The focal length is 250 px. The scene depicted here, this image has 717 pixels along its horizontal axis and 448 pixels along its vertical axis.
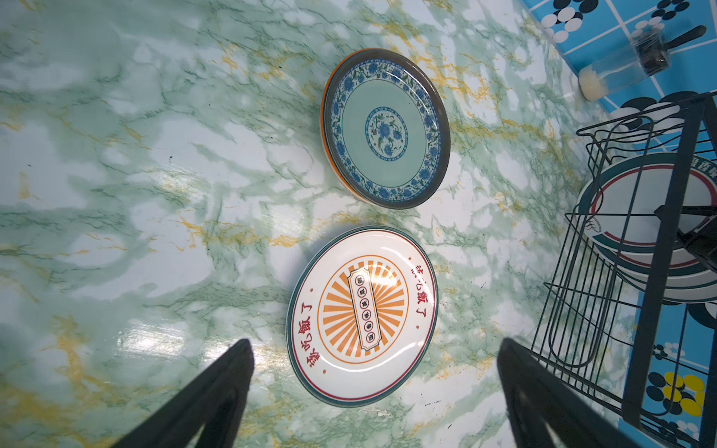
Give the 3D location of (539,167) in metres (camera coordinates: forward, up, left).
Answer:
(0.437, 0.070, -0.294)

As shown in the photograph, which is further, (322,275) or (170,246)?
(322,275)

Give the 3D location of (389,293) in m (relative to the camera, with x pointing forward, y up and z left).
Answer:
(0.298, -0.092, -0.023)

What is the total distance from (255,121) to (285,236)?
10.5cm

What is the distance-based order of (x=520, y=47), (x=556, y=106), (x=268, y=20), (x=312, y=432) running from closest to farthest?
(x=268, y=20) < (x=312, y=432) < (x=520, y=47) < (x=556, y=106)

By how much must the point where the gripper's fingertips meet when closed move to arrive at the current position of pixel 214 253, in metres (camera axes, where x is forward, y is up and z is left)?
(0.126, 0.015, 0.139)

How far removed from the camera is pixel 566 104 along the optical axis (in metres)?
0.476

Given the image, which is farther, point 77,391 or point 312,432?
point 312,432

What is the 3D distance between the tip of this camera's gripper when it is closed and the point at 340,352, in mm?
205

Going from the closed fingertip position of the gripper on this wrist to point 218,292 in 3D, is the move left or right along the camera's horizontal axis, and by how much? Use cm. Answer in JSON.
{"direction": "left", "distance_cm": 13.6}

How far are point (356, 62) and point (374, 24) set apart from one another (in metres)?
0.088

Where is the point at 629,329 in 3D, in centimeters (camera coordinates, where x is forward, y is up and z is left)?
(59.9, -26.8, -61.9)

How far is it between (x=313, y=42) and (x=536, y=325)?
0.526m

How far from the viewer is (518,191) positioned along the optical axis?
41.1 cm

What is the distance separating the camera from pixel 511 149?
0.403 metres

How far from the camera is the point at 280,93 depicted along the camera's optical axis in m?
0.245

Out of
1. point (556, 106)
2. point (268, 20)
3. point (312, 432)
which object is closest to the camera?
point (268, 20)

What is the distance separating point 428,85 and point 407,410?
372 millimetres

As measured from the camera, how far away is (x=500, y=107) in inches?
15.37

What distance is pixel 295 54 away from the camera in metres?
0.251

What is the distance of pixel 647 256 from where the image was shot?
41.3cm

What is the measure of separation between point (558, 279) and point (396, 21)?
1.615ft

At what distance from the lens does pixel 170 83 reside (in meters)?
0.207

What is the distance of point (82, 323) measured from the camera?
0.606ft

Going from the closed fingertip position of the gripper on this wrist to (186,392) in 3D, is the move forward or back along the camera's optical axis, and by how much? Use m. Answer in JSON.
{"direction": "back", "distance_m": 0.028}

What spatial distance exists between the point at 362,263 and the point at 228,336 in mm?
143
